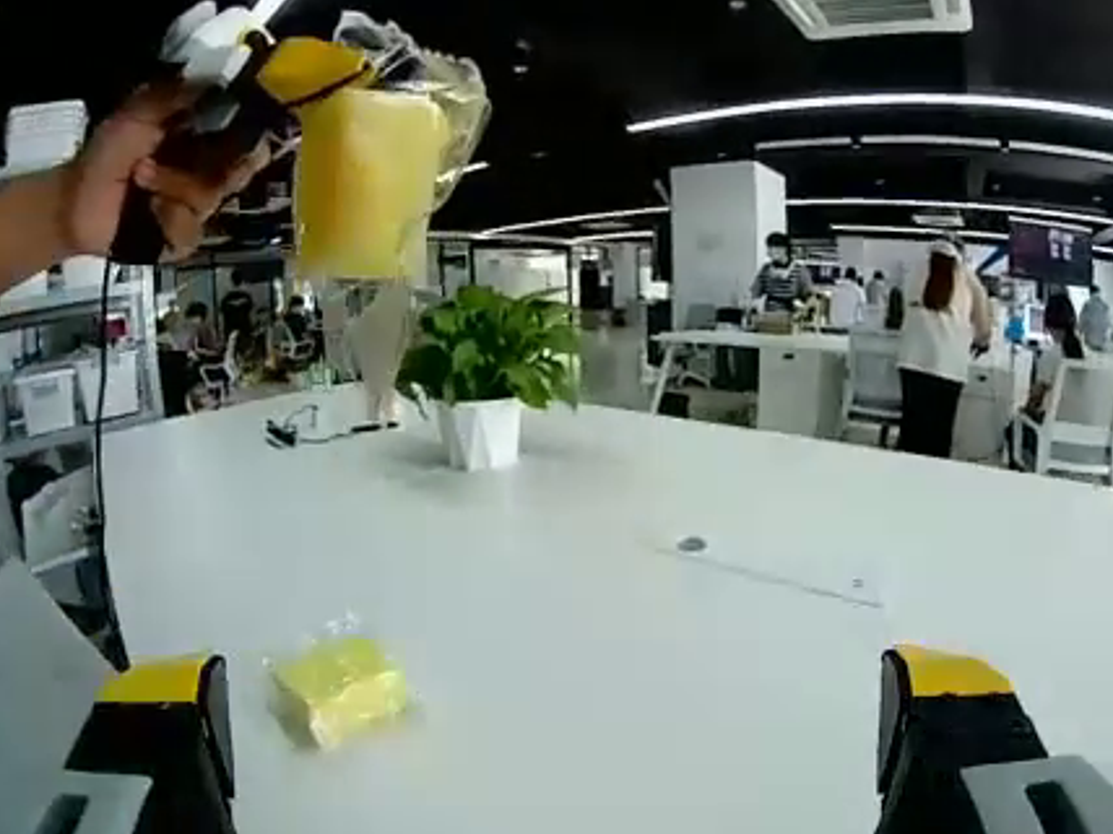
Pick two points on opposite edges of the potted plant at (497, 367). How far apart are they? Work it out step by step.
Physical span ≈ 27.6 cm
Opposite edges: (438, 408), (571, 317)
Span in the image = √((571 - 438)² + (408 - 317)²) = 161 px
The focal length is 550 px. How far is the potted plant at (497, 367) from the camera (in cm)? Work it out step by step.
Distance = focal length × physical span / span in the image = 550 × 27.6 / 161 = 94.3 cm
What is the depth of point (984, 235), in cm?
530.3
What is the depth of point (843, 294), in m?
4.964
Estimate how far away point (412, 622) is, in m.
0.499
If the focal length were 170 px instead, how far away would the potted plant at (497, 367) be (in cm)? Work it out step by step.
Distance = focal length × physical span / span in the image = 170 × 27.6 / 161 = 29.1 cm
